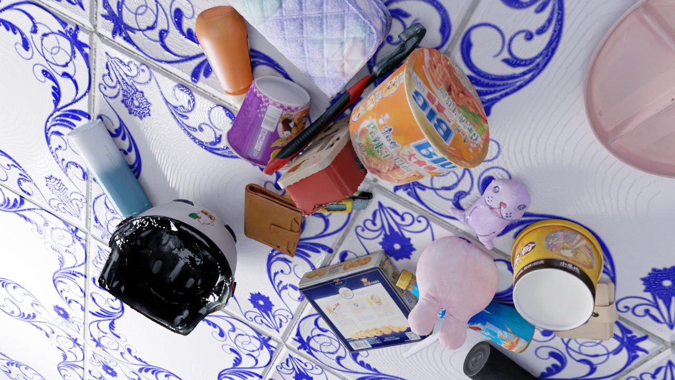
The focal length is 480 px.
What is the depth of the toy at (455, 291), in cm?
72.2
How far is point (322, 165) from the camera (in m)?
0.60
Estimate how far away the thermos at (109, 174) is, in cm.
89.6
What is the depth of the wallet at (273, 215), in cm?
82.7
